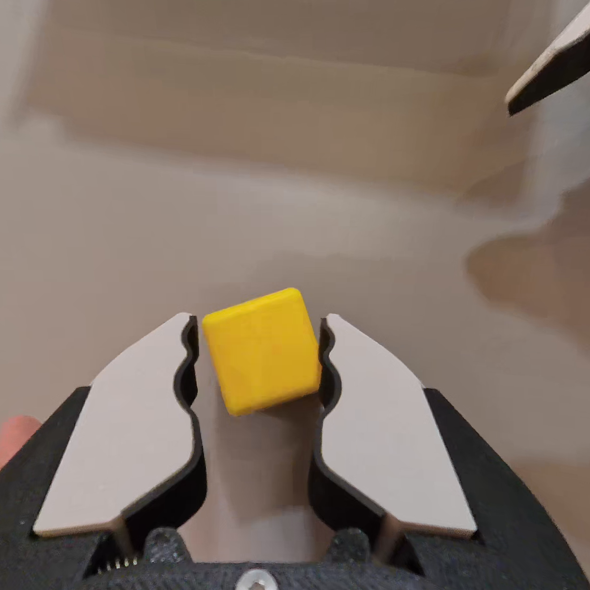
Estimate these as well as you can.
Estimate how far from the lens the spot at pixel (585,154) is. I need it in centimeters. 20.6
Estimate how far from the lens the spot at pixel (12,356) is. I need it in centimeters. 17.9
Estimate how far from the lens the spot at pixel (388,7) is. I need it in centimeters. 23.3
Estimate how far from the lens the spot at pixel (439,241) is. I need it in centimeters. 19.5
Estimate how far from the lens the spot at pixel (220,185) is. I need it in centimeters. 20.6
